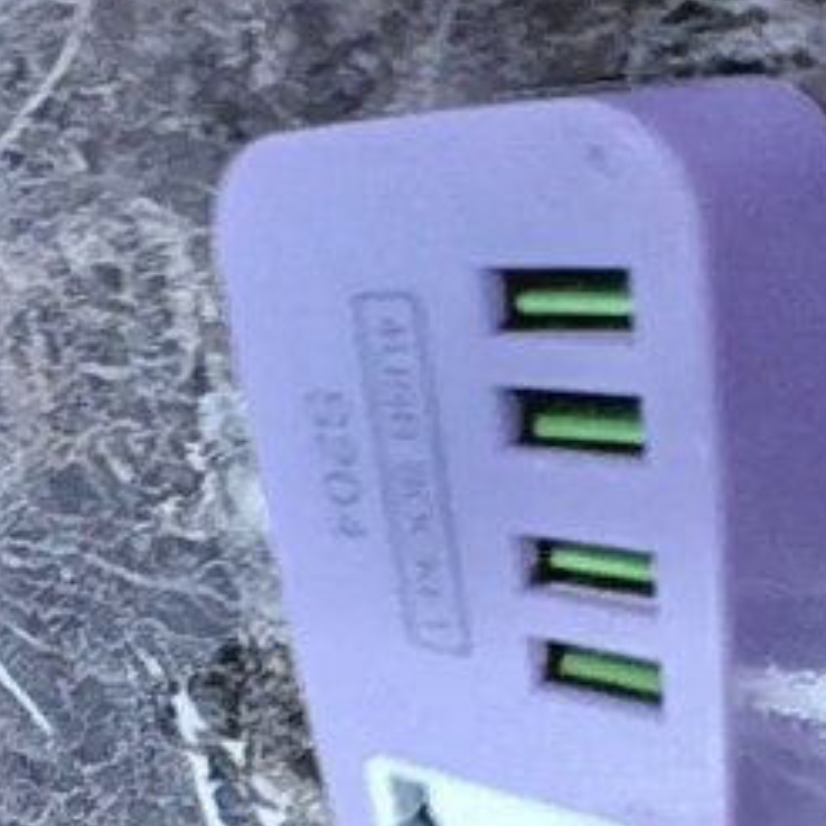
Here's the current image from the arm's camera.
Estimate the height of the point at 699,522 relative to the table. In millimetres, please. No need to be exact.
31
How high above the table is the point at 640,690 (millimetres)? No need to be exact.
28
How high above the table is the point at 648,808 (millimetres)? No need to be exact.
31
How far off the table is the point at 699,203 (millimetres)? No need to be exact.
29
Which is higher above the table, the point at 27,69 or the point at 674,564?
point at 674,564
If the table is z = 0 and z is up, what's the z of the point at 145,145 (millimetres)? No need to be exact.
0
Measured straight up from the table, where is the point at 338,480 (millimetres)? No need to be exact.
31
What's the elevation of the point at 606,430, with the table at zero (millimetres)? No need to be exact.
29
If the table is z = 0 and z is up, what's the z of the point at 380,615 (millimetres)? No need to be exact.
31
